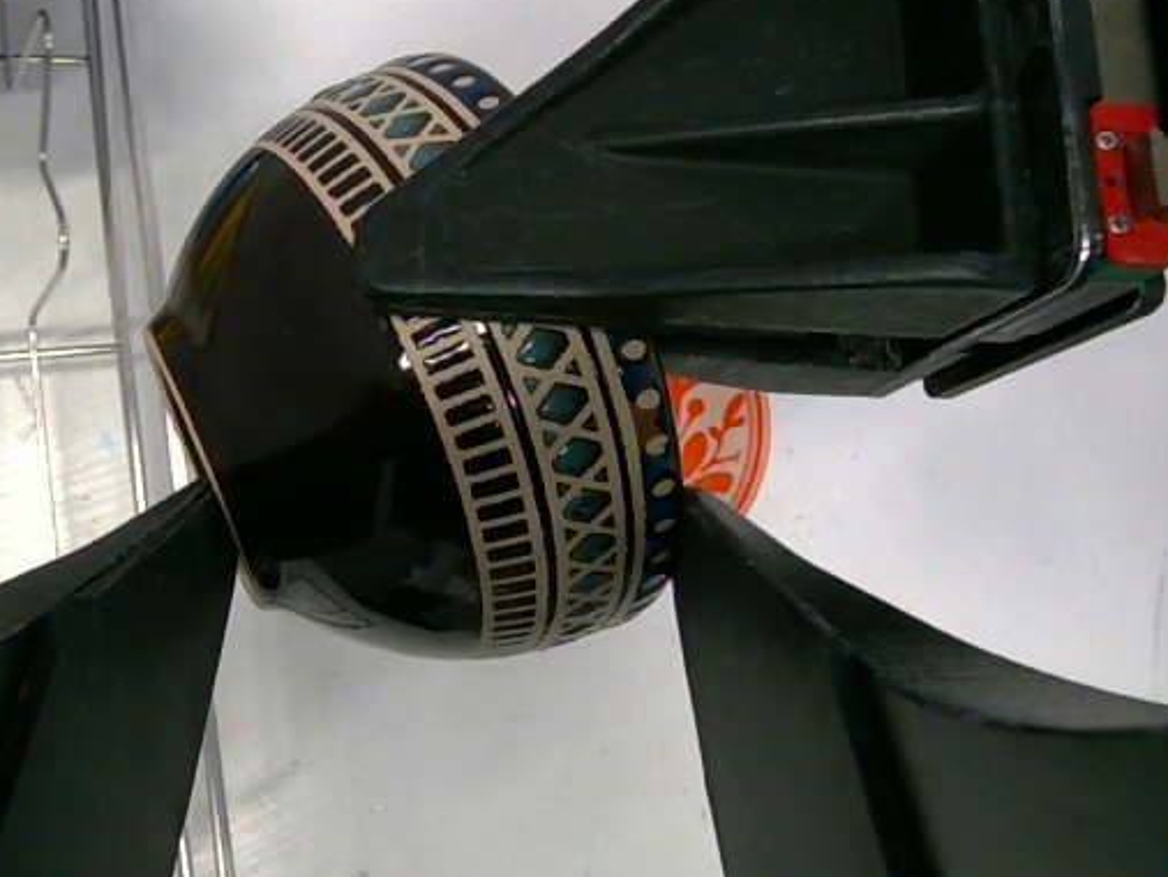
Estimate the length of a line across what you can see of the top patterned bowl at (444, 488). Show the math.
Physical span: about 9.4 cm
Edges: (292, 115), (533, 650)
Span in pixels = sqrt((533 - 292)^2 + (650 - 115)^2) = 587 px
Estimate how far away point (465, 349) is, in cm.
12.2
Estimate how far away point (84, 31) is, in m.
0.354
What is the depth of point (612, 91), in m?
0.125
